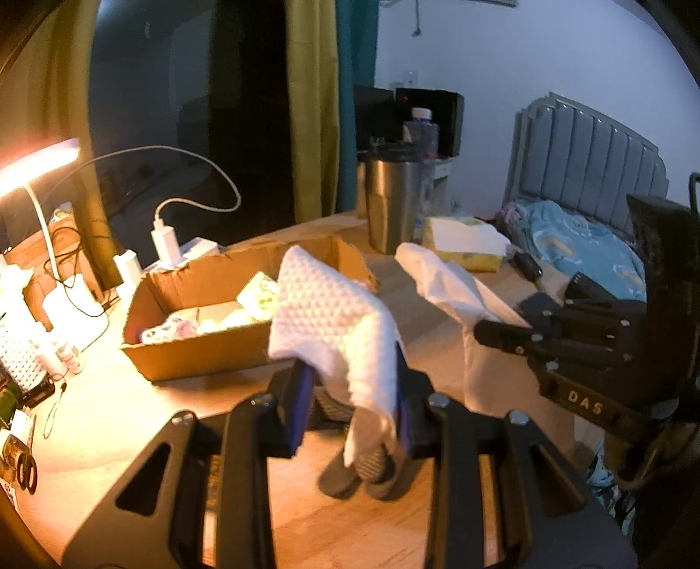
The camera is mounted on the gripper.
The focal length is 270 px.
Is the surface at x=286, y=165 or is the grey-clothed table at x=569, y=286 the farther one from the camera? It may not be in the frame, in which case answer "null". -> null
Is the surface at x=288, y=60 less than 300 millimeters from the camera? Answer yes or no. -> no
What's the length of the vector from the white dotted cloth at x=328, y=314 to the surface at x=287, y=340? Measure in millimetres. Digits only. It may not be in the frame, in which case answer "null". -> 20
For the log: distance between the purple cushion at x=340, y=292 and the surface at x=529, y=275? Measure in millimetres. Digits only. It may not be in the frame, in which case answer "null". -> null
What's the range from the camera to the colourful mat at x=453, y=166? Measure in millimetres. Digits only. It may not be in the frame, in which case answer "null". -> null
